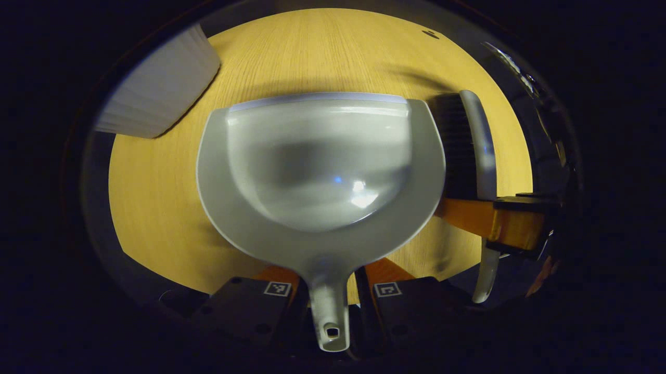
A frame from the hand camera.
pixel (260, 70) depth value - 12 cm
